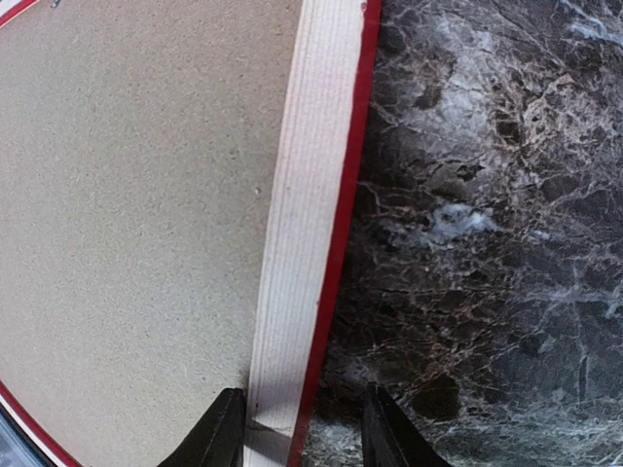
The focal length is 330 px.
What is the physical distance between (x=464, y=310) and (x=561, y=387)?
45mm

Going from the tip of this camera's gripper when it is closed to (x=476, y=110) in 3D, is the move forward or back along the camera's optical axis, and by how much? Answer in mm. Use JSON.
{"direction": "back", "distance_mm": 18}

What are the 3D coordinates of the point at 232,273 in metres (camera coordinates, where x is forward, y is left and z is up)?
(0.103, 0.022, -0.012)

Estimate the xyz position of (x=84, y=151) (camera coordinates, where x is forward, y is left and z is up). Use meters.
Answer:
(0.120, 0.094, 0.036)

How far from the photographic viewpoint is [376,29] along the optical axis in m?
0.081

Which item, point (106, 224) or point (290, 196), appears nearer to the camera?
point (290, 196)

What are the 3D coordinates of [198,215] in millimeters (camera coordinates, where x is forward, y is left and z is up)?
(104, 34, 6)

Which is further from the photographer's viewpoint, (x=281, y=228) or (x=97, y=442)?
(x=97, y=442)

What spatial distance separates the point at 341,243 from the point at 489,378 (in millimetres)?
61

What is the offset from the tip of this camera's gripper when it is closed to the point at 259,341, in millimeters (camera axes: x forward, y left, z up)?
(7, 14, 18)

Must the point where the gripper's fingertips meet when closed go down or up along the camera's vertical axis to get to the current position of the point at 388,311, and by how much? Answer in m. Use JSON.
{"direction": "up", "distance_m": 0.030}

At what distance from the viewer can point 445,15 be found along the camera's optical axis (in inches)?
2.90

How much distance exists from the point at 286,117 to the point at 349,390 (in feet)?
0.281

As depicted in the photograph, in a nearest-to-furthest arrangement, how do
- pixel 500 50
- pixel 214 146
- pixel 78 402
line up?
1. pixel 500 50
2. pixel 214 146
3. pixel 78 402

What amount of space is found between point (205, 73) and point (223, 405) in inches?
3.97

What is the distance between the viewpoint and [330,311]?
0.095m

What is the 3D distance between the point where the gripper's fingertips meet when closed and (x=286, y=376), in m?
0.010

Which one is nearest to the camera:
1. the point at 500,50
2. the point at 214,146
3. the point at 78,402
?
the point at 500,50

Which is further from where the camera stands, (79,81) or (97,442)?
(97,442)

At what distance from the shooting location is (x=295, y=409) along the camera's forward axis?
9.9 cm

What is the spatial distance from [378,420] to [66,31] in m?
0.214

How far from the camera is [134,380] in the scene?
0.126 meters

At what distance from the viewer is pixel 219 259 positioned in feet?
0.339

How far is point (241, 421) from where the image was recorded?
92mm

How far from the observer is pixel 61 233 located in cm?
13.1

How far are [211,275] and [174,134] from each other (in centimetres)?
4.9

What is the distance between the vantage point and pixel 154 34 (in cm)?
10.3
